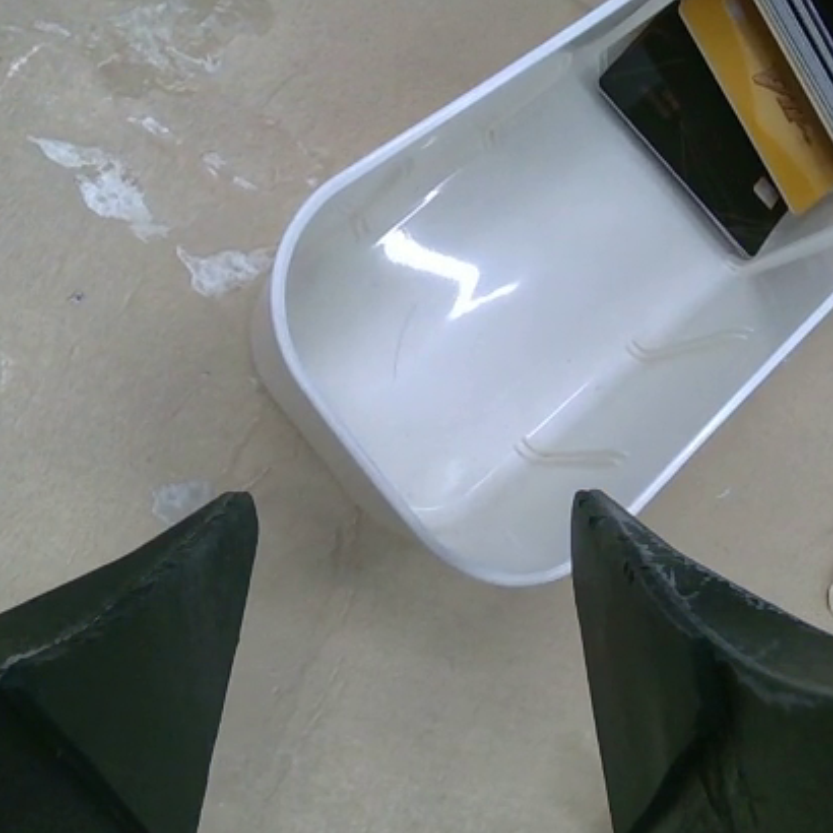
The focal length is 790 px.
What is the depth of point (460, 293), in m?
0.260
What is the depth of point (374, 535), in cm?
24.4
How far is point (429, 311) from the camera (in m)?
0.255
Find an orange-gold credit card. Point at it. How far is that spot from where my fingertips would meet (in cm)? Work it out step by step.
Where the fingertips would meet: at (411, 510), depth ~ 14.8 cm
Orange-gold credit card: at (726, 25), depth ~ 27.7 cm
Ahead = object depth - fingertip depth = 27.7 - 14.8 = 12.9 cm
Right of the fingertips ~ 10.4 cm
Down from the fingertips ~ -14.9 cm
Total distance = sqrt(ahead**2 + right**2 + down**2) = sqrt(12.9**2 + 10.4**2 + (-14.9)**2) = 22.3 cm
